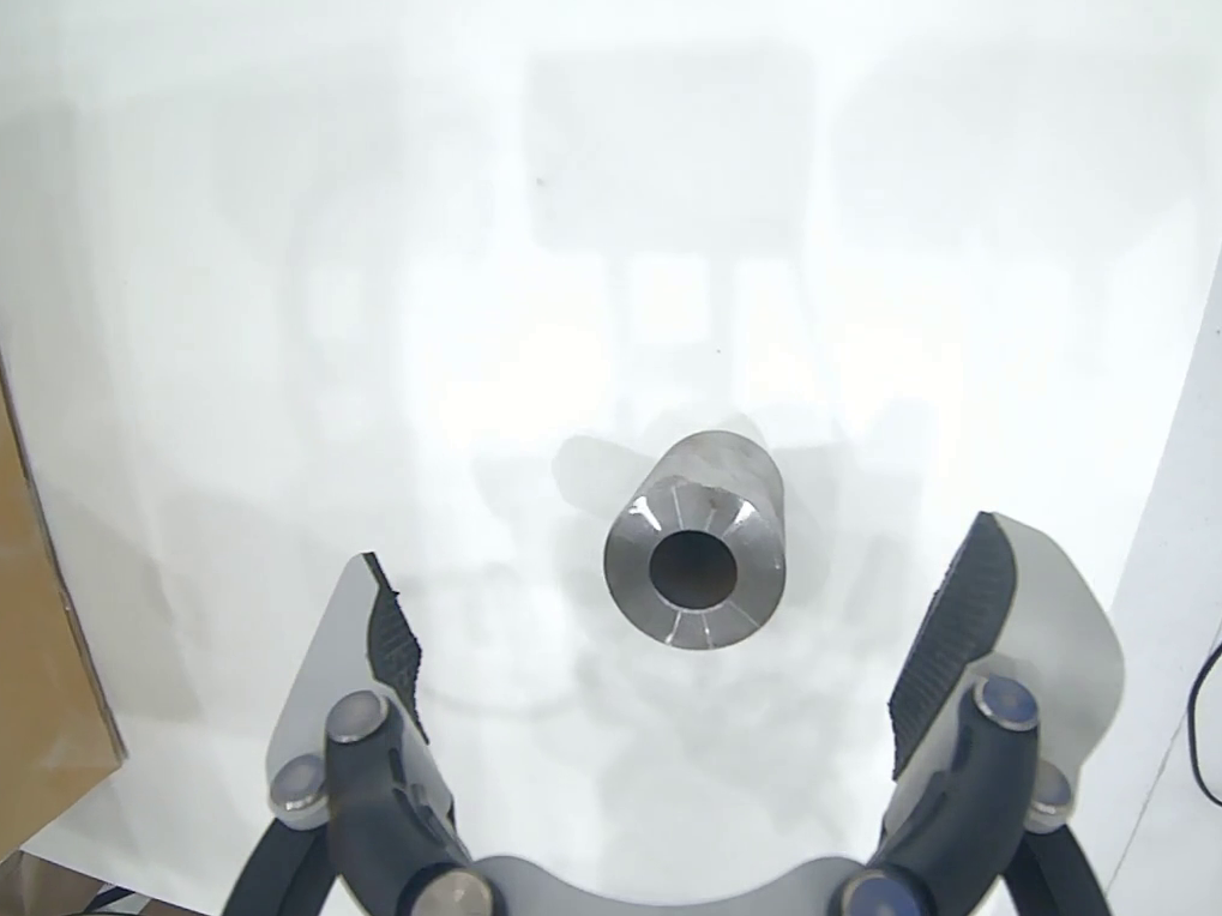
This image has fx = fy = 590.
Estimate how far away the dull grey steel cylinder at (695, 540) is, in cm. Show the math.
Real span ≈ 3.7 cm
Edge pixels: (606, 540), (784, 540)
Apparent span = 784 − 606 = 178 px
Depth = focal length × real span ÷ apparent span = 590 × 3.7 ÷ 178 = 12.3 cm
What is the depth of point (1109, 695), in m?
0.074
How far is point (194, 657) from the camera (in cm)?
22.2
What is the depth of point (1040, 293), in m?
0.139
